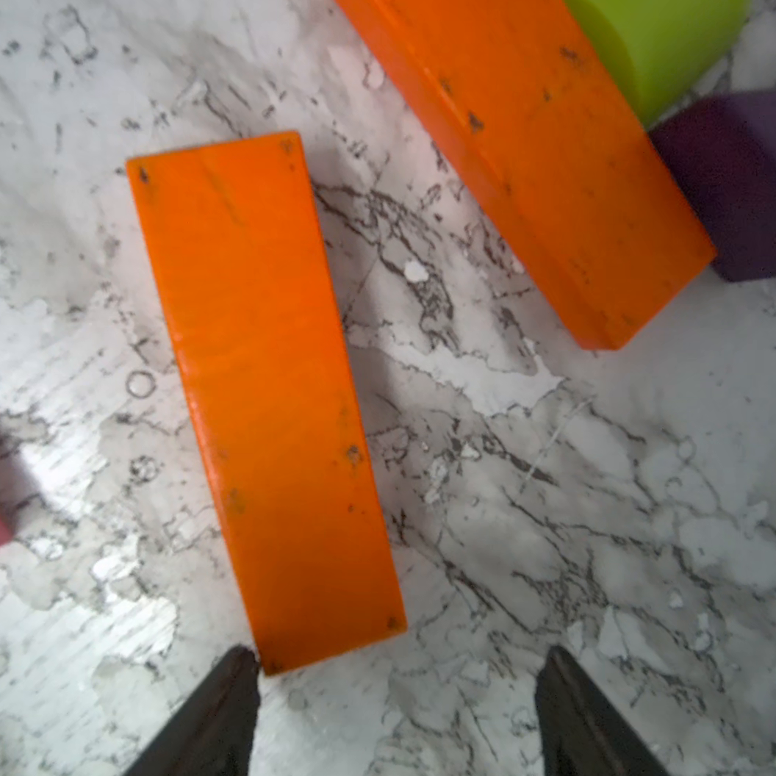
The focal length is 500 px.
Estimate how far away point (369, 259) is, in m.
0.101
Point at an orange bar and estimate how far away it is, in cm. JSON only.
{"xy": [224, 201], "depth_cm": 8.2}
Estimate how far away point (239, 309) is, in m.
0.084
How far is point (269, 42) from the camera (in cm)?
9.4
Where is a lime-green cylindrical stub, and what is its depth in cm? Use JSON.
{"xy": [660, 23], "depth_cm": 9.0}
